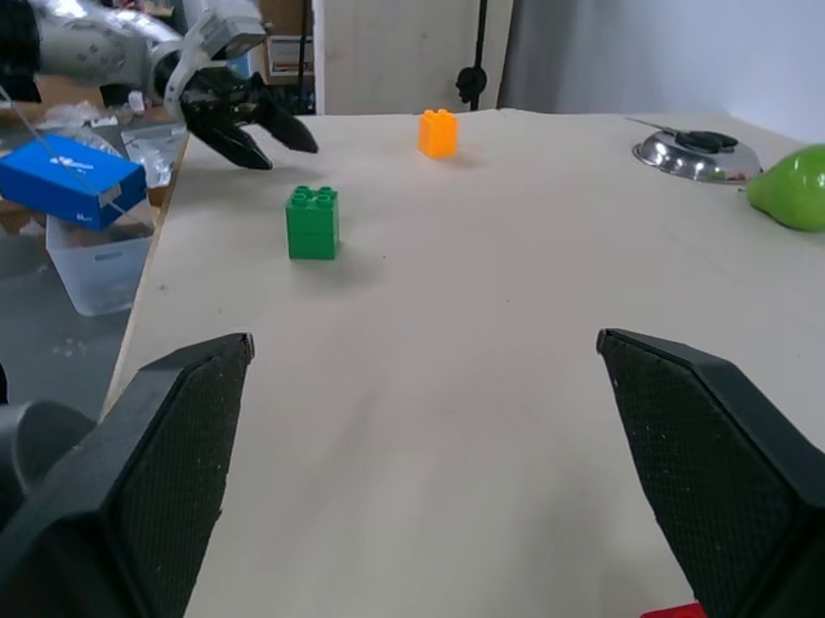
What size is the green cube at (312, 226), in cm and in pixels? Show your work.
Physical size ~ 4.8 cm
Edge pixels: (312, 188), (312, 259)
Size in pixels = 259 - 188 = 71 px
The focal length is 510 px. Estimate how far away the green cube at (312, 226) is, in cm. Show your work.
Distance = focal length * physical size / size in pixels = 510 * 4.8 / 71 = 34.5 cm
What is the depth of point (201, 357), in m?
0.080
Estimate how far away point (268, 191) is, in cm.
44.6
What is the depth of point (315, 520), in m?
0.192
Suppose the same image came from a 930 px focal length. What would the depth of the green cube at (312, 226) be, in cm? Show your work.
Distance = focal length * physical size / size in pixels = 930 * 4.8 / 71 = 62.9 cm
